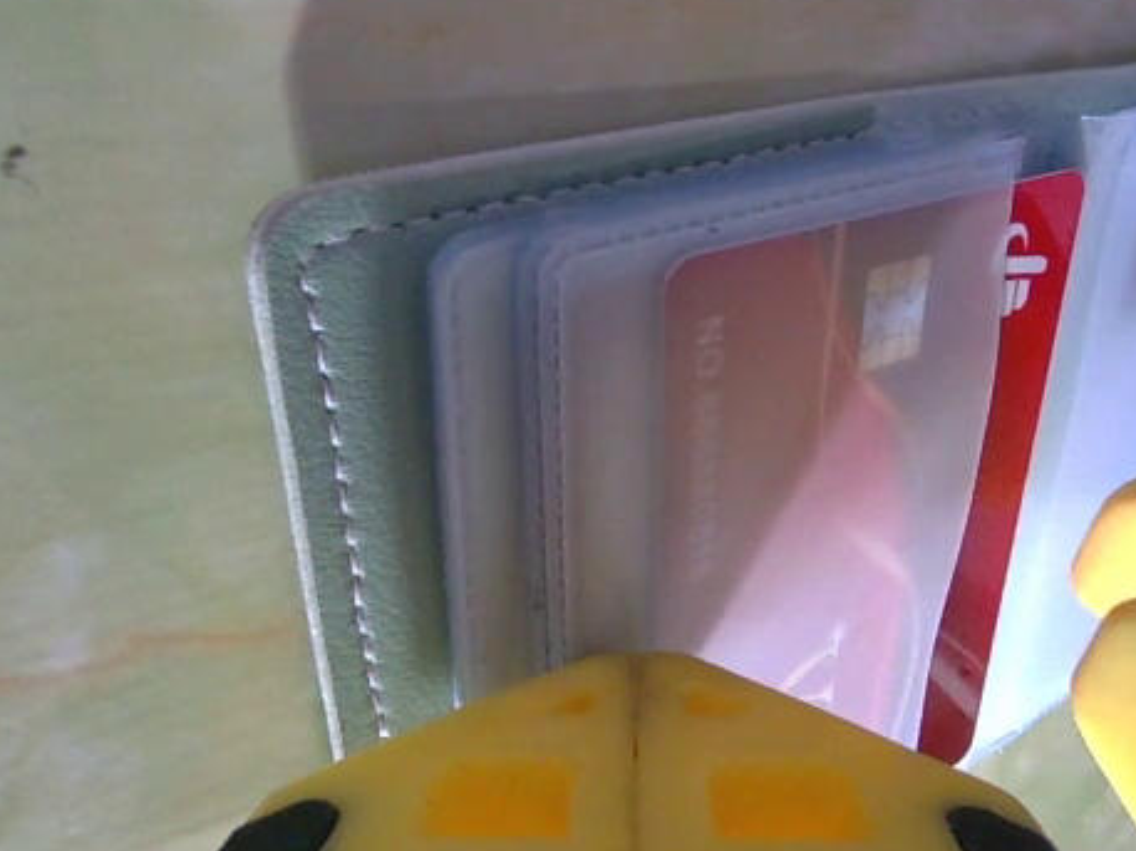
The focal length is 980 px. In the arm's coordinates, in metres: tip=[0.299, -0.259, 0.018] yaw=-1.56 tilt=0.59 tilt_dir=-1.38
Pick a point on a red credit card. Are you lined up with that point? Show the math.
Red credit card: pixel (1047, 209)
Spot straight below the gripper: (636, 643)
Gap right in the picture ≈ 0.050 m
Gap up in the picture ≈ 0.036 m
Picture right, in the arm's axes = (cos(yaw), sin(yaw)) = (cos(-1.56), sin(-1.56)) = (0.011, -1.000)
Picture up, in the arm's axes = (-sin(yaw), cos(yaw)) = (1.000, 0.011)
Move = gap right × picture right + gap up × picture up = 0.050 × (0.011, -1.000) + 0.036 × (1.000, 0.011) = (0.037, -0.050) m
Target = tip + move = (0.299, -0.259) + (0.037, -0.050) = (0.336, -0.309) m
Length of the move = √(0.037² + (-0.050)²) = 0.062 m
Lined up (within 0.02 m)? 0.062 ≥ 0.02, so no
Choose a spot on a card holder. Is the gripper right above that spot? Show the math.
Card holder: pixel (341, 254)
Spot straight below the gripper: (636, 643)
Gap right in the picture ≈ -0.023 m
Gap up in the picture ≈ 0.042 m
Picture right, in the arm's axes = (cos(yaw), sin(yaw)) = (cos(-1.56), sin(-1.56)) = (0.011, -1.000)
Picture up, in the arm's axes = (-sin(yaw), cos(yaw)) = (1.000, 0.011)
Move = gap right × picture right + gap up × picture up = -0.023 × (0.011, -1.000) + 0.042 × (1.000, 0.011) = (0.042, 0.023) m
Target = tip + move = (0.299, -0.259) + (0.042, 0.023) = (0.341, -0.236) m
Length of the move = √(0.042² + 0.023²) = 0.048 m
Lined up (within 0.02 m)? 0.048 ≥ 0.02, so no
